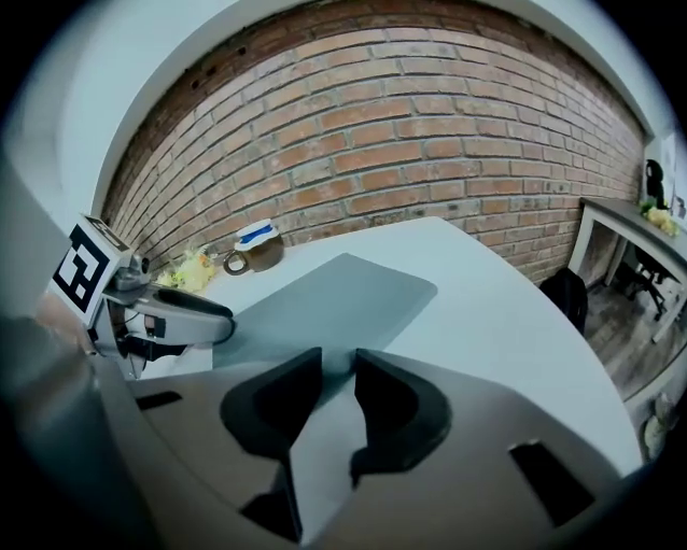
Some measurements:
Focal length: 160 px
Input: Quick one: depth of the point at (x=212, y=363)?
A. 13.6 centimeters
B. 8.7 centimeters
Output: A. 13.6 centimeters
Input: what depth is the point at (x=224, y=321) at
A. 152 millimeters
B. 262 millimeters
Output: A. 152 millimeters
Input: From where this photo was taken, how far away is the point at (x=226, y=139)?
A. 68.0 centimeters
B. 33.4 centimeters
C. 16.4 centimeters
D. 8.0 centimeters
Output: B. 33.4 centimeters
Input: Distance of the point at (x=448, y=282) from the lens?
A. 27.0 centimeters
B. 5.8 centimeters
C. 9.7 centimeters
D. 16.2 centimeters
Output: D. 16.2 centimeters
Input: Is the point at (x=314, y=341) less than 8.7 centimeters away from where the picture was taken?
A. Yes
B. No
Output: B. No
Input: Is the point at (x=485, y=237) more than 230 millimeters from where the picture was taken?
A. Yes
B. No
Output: A. Yes
